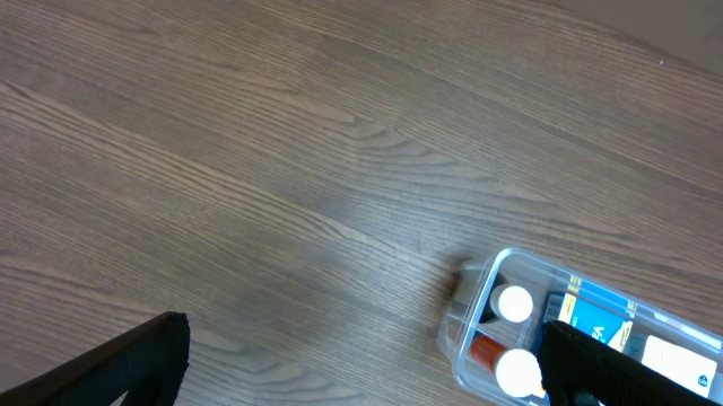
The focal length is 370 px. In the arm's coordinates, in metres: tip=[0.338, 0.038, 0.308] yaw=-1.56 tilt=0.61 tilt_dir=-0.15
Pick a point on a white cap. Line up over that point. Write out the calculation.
White cap: pixel (513, 305)
Where the gripper would land: (330, 276)
Error right in the image ≈ 0.149 m
Error up in the image ≈ -0.018 m
Image right, in the arm's axes = (cos(yaw), sin(yaw)) = (cos(-1.56), sin(-1.56)) = (0.011, -1.000)
Image up, in the arm's axes = (-sin(yaw), cos(yaw)) = (1.000, 0.011)
Move = error right × image right + error up × image up = 0.149 × (0.011, -1.000) + (-0.018) × (1.000, 0.011) = (-0.016, -0.149) m
New position = tip + move = (0.338, 0.038) + (-0.016, -0.149) = (0.322, -0.111) m
Length of the move = √((-0.016)² + (-0.149)²) = 0.150 m
Lined up to begin with (within 0.02 m)? 0.150 ≥ 0.02, so no
